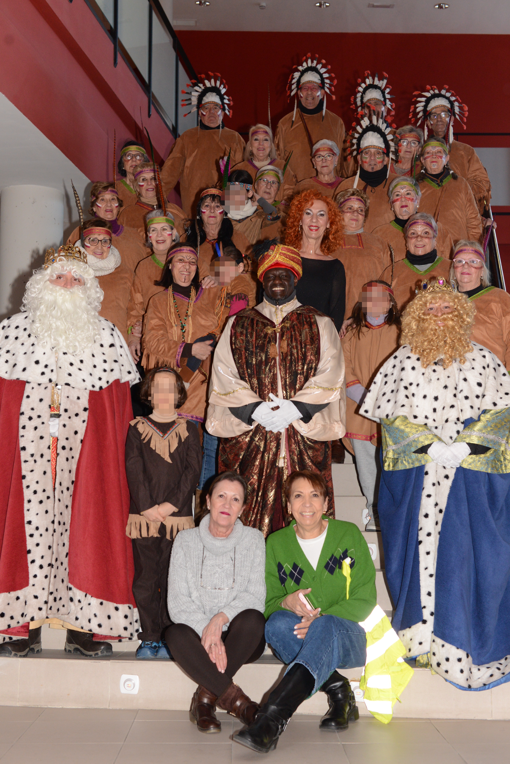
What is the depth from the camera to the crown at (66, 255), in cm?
483.2
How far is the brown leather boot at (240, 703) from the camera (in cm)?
424.0
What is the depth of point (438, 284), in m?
4.620
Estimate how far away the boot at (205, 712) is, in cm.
419.2
